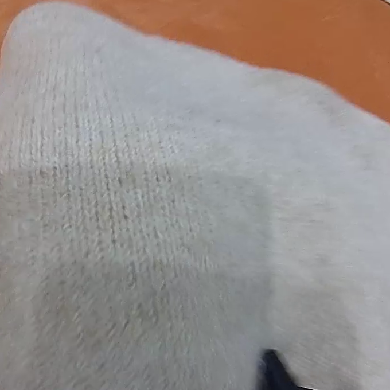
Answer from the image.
**Question:** depth check: the spot at (85,83) vs the grey knit garment @ (145,250), which is farther
**Answer:** It would be the spot at (85,83).

**Question:** depth check: the spot at (45,369) vs the spot at (41,174), which is farther
**Answer:** It would be the spot at (41,174).

**Question:** depth check: the spot at (315,340) vs the spot at (83,285), which is farther
**Answer:** It would be the spot at (315,340).

**Question:** Tell me the distance from the viewpoint to the spot at (214,365). Answer in m.
**Answer:** 0.091 m or so.

**Question:** Now find how far the grey knit garment @ (145,250) is from the spot at (214,365). Answer in m.
**Answer:** approx 0.038 m

